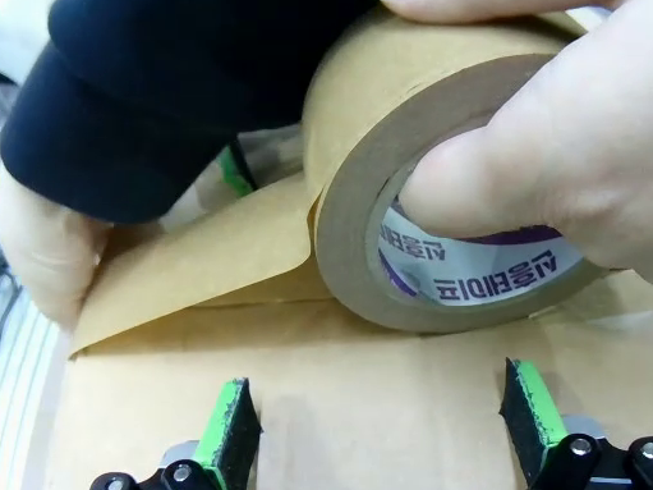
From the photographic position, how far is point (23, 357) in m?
0.484

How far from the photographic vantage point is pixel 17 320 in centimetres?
52.6

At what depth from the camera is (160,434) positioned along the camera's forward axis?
157 millimetres

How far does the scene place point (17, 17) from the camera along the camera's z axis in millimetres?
363

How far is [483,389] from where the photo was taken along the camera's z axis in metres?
0.145

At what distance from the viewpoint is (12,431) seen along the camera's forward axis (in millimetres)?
407

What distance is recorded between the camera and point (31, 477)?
0.254 meters
